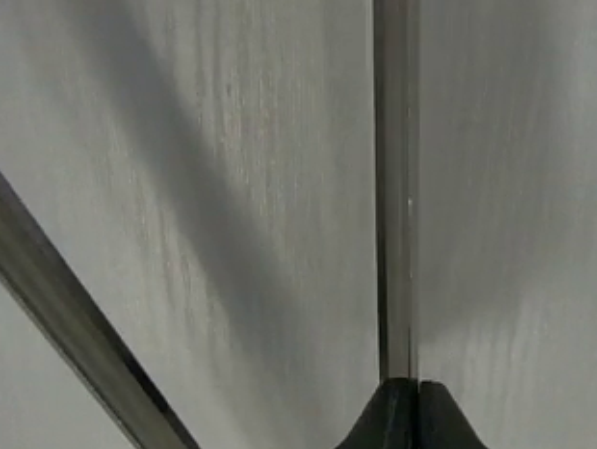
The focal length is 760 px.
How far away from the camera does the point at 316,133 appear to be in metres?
0.14

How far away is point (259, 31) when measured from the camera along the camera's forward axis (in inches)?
5.51

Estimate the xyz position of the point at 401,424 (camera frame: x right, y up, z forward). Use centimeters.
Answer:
(1.7, -3.3, 12.3)

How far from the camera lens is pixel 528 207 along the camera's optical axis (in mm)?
142

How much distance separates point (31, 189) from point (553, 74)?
0.10m

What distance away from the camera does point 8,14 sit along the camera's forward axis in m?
0.15

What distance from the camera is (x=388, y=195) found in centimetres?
14.6

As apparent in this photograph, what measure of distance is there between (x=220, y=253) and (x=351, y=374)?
3.8cm

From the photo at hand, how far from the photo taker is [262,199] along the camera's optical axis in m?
0.15

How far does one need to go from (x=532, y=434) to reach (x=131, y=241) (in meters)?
0.10

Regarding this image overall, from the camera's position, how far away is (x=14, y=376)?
0.579 feet

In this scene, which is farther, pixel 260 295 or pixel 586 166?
pixel 260 295

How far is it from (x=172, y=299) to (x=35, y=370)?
0.04 meters

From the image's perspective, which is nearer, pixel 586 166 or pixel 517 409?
pixel 586 166

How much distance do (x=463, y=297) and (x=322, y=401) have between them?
0.04 m

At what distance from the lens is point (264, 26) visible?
139 mm

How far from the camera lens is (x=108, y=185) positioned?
6.12 inches

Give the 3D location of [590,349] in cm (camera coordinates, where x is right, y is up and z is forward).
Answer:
(6.1, -2.6, 15.1)

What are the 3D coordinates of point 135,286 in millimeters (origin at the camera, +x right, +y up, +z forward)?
(-33, -13, 163)
